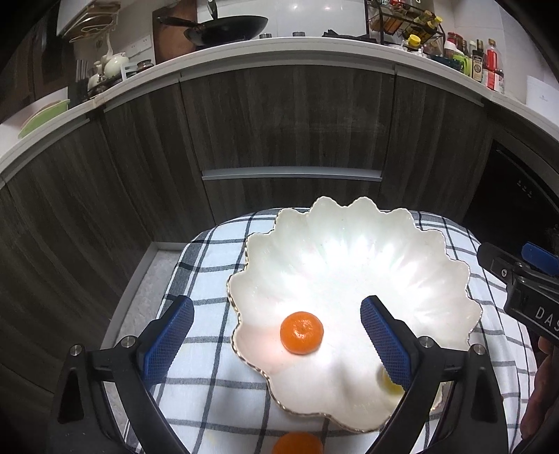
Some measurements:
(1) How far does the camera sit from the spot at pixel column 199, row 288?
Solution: 10.8 in
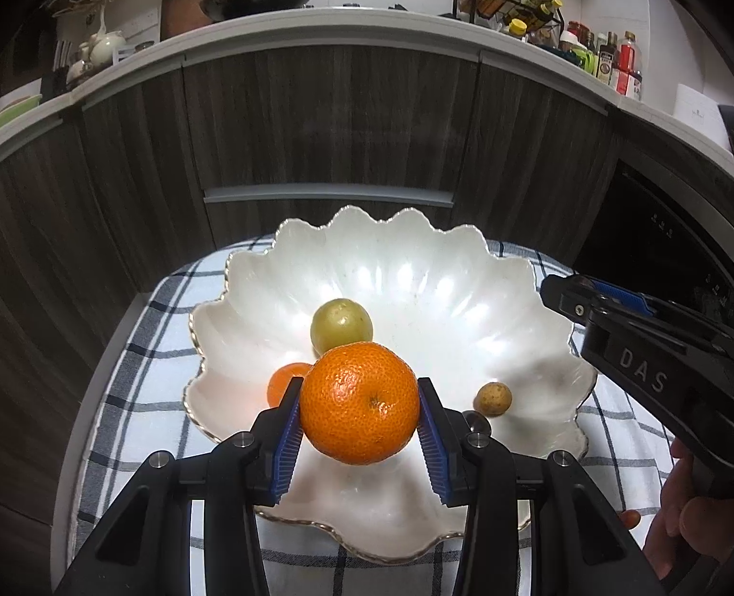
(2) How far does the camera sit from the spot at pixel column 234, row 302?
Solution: 8.0 in
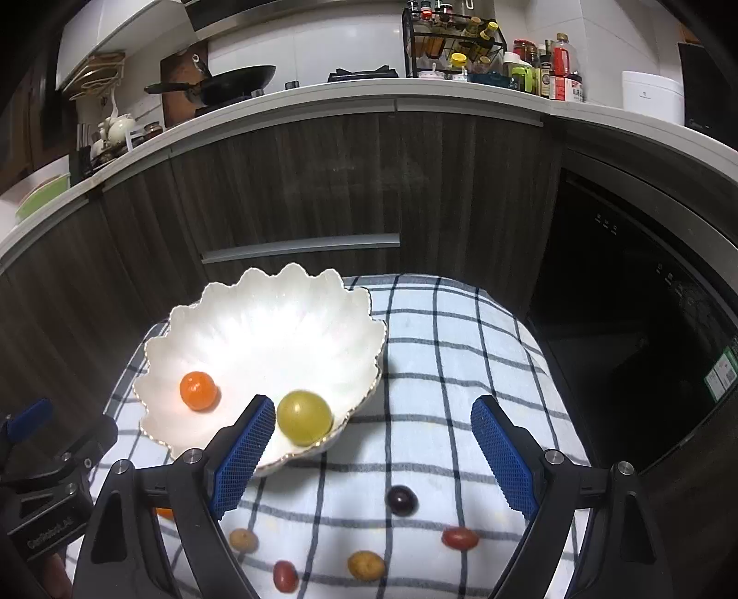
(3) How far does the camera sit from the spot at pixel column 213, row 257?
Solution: 28.7 in
